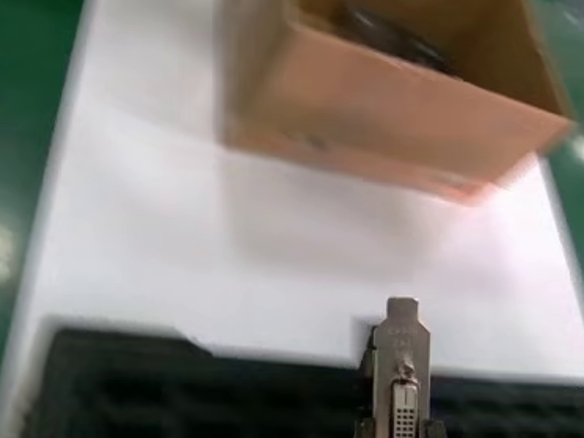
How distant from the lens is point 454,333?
0.608 m

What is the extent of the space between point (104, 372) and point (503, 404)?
26.1cm

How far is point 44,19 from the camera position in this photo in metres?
1.400

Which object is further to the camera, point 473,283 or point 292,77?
point 473,283

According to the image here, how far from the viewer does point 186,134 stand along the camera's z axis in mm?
585

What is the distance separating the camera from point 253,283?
538 mm

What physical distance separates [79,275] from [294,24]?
24.7cm

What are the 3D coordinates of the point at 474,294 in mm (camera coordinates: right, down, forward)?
(197, 81, 646)

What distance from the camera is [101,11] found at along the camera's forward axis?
24.03 inches

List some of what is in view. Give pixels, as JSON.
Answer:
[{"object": "graphics card", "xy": [401, 419]}]

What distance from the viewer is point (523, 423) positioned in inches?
16.61

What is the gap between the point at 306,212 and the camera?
23.71 inches

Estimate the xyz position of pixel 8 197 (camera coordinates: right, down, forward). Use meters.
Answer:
(-0.504, -0.040, 1.166)

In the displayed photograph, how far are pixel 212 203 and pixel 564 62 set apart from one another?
2.506m

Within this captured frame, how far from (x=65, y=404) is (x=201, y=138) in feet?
1.133

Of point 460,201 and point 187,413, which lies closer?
point 187,413

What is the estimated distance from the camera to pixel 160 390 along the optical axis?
0.322m

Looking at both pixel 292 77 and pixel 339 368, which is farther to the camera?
pixel 292 77
